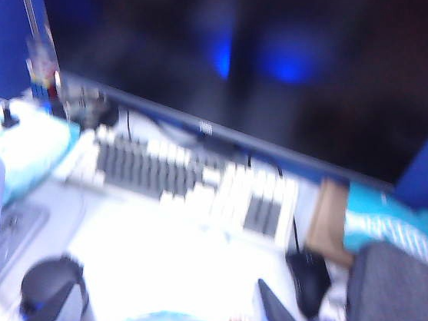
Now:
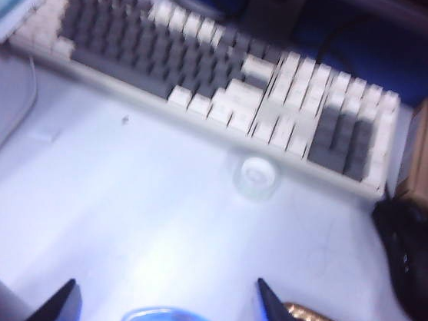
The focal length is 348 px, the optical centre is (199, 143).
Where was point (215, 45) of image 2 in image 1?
[186, 164]
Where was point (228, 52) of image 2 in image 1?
[194, 167]
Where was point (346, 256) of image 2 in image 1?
[269, 284]
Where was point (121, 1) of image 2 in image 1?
[130, 144]
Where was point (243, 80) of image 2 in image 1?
[203, 183]
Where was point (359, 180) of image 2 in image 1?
[273, 237]
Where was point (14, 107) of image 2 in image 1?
[74, 215]
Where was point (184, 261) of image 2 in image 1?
[174, 294]
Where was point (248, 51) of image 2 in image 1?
[206, 164]
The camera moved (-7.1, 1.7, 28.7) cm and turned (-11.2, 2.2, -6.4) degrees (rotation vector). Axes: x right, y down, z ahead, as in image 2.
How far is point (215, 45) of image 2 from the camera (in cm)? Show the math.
Same point in image 1: (186, 164)
Lens distortion: small
Corrected for the turn = (186, 164) rotated by (11.2, -2.2, 6.4) degrees = (174, 93)
Shift in y = 93 − 45 = 48 px
Pixels from centre = 93 − 143 = -50 px
Depth = (focal length × move down − pixels from centre × move ahead) ÷ shift = (348 × 1.7 − (-50) × 28.7) ÷ 48 = (591.6 − (-1435)) ÷ 48 = 2026.6 ÷ 48 = 42.2 cm
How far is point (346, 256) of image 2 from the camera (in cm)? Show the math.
Same point in image 1: (269, 284)
Lens distortion: small
Corrected for the turn = (269, 284) rotated by (11.2, -2.2, 6.4) degrees = (240, 215)
Shift in x = 240 − 346 = -106 px
Pixels from centre = 240 − 199 = 41 px
Depth = (focal length × move right − pixels from centre × move ahead) ÷ shift = (348 × (-7.1) − 41 × 28.7) ÷ (-106) = (-2470.8 − 1176.7) ÷ (-106) = -3647.5 ÷ (-106) = 34.4 cm
